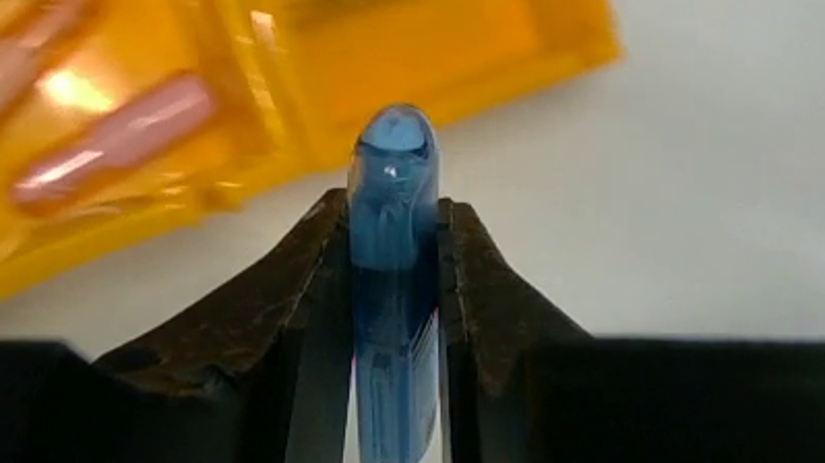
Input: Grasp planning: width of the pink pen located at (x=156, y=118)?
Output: 2.1 cm.
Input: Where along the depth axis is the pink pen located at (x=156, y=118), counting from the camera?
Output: 31.8 cm.
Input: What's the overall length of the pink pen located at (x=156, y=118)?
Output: 8.2 cm.
